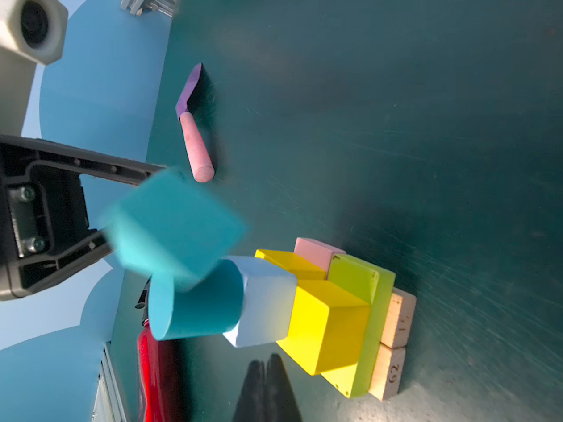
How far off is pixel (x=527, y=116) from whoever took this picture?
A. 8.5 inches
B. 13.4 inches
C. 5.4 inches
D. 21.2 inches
C
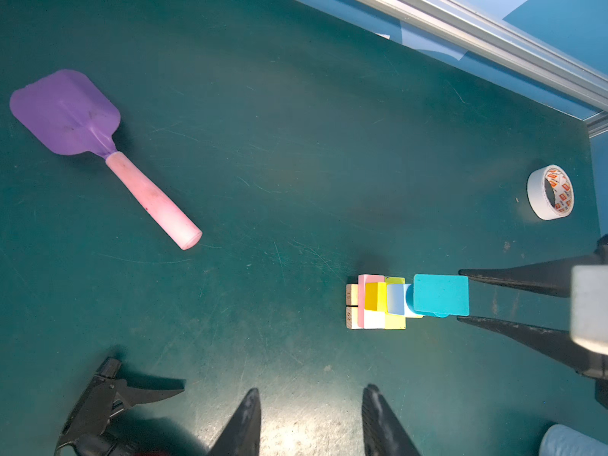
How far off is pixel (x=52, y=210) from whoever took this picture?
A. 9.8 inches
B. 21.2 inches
A
